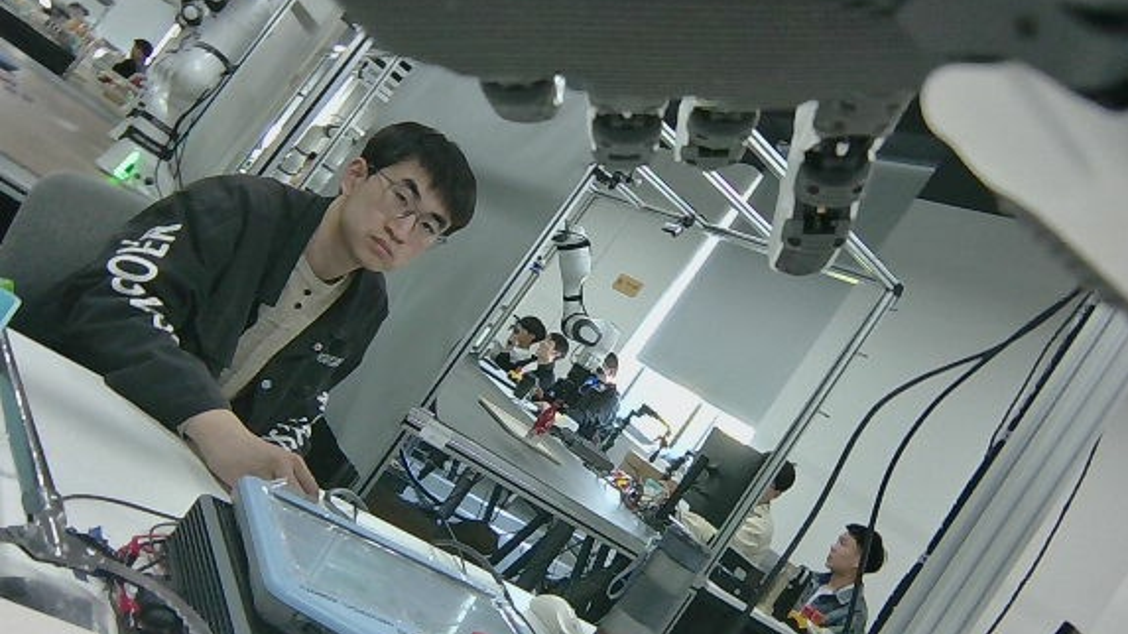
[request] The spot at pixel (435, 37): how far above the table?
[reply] 28.8 cm.
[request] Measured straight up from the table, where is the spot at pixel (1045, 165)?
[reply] 31.1 cm.
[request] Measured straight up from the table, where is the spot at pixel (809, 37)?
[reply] 30.9 cm.
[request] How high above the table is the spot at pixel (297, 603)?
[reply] 0.0 cm.
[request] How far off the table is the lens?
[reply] 27.3 cm.
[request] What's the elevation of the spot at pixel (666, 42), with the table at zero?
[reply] 30.1 cm.
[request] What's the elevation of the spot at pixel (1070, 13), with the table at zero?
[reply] 31.8 cm.
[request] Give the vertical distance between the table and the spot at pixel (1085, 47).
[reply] 31.7 cm.
